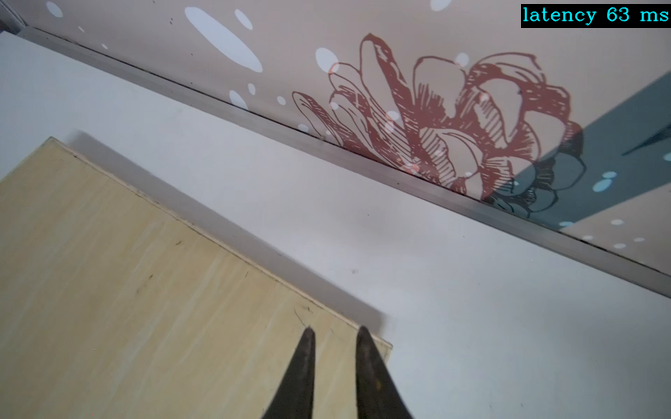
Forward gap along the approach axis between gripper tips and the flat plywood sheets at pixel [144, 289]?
roughly 0.062 m
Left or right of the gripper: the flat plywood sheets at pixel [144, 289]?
left
